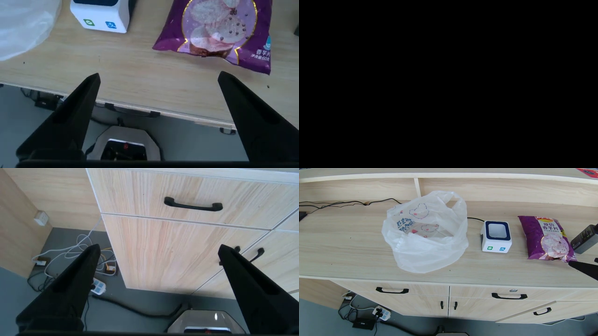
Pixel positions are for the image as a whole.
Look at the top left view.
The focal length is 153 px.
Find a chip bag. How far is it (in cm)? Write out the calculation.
Pixel: (219, 28)
Edges: (159, 34), (269, 37)
Size in pixels = √((269 - 159)² + (37 - 34)²) = 110 px
Actual size ≈ 16.4 cm
Depth = focal length × actual size / size in pixels = 153 × 16.4 / 110 = 22.8 cm
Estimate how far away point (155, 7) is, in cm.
28.8
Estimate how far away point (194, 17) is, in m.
0.225
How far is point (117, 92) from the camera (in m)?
0.265
